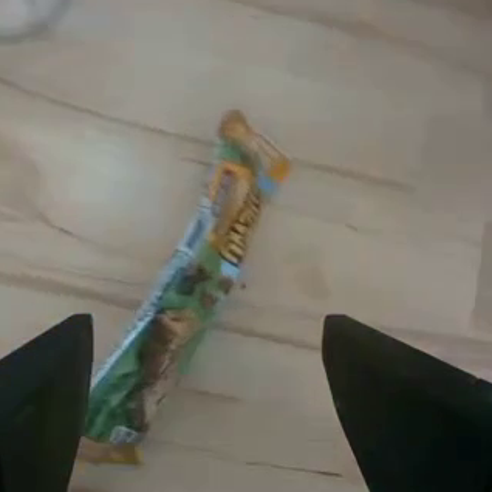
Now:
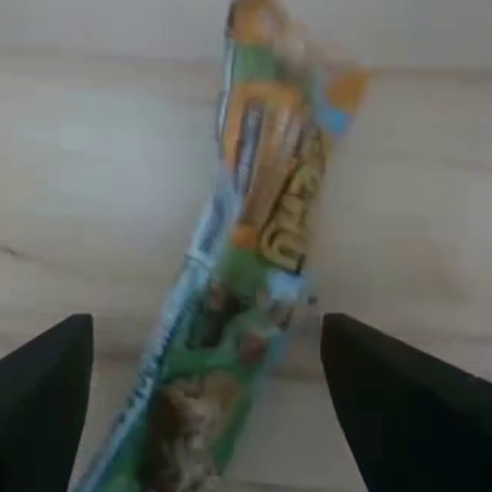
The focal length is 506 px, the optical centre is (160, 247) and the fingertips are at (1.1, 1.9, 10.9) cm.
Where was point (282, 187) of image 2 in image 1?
[235, 218]
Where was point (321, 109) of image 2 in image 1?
[260, 177]
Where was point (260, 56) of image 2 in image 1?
[234, 148]
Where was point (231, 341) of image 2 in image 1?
[198, 293]
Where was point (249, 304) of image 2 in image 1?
[210, 276]
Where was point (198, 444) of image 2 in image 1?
[173, 347]
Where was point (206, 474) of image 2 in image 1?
[173, 370]
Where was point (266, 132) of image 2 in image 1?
[232, 190]
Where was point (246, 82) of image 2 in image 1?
[225, 161]
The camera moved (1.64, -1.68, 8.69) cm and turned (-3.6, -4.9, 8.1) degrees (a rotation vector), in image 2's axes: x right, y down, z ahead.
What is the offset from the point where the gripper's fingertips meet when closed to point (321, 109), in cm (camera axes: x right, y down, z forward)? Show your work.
In image 1: (260, 177)
Lens distortion: small
Corrected for the turn = (260, 177) rotated by (3.6, 4.9, -8.1) degrees = (294, 126)
Disparity in x = 294 - 321 = -27 px
Pixels from centre = 294 - 160 = 134 px
Depth = (focal length × move right - pixels from centre × move ahead) / disparity = (506 × 1.64 - 134 × 8.69) / (-27) = (829.84 - 1164.46) / (-27) = -334.62 / (-27) = 12.4 cm
Right of the camera = (x - centre x) × depth / focal length = (321 - 160) × 12.4 / 506 = 3.9 cm
Down from the camera = (y - centre y) × depth / focal length = (109 - 247) × 12.4 / 506 = -3.4 cm
From the fingertips = (right, down, depth) - fingertips = (3.9, -3.4, 12.4) - (1.1, 1.9, 10.9) = (2.8, -5.3, 1.5) cm
If I closed now, would that point be between the fingertips? no
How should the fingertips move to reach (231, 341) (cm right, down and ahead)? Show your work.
In image 1: (198, 293)
Lens distortion: small
Corrected for the turn = (198, 293) rotated by (3.6, 4.9, -8.1) degrees = (245, 253)
Disparity in y = 253 - 341 = -88 px
Pixels from centre = 253 - 247 = 6 px
Depth = (focal length × move down - pixels from centre × move ahead) / disparity = (506 × (-1.68) - 6 × 8.69) / (-88) = (-850.08 - 52.14) / (-88) = -902.22 / (-88) = 10.3 cm
Right of the camera = (x - centre x) × depth / focal length = (231 - 160) × 10.3 / 506 = 1.4 cm
Down from the camera = (y - centre y) × depth / focal length = (341 - 247) × 10.3 / 506 = 1.9 cm
From the fingertips = (right, down, depth) - fingertips = (1.4, 1.9, 10.3) - (1.1, 1.9, 10.9) = (0.3, 0.0, -0.6) cm
If I closed now, would that point be between the fingertips? yes
